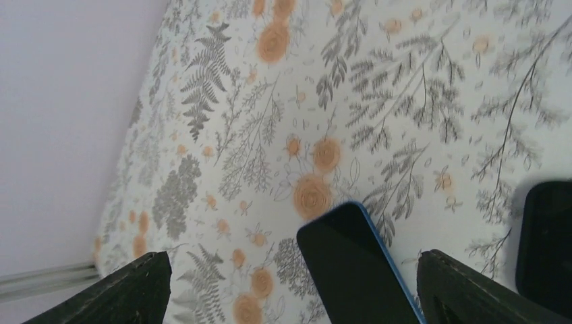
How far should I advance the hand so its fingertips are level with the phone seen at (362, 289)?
Close to 3.6in.

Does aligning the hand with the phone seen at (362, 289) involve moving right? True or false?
true

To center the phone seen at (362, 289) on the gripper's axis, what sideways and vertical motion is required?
It's 2.2in right and 4.5in down.

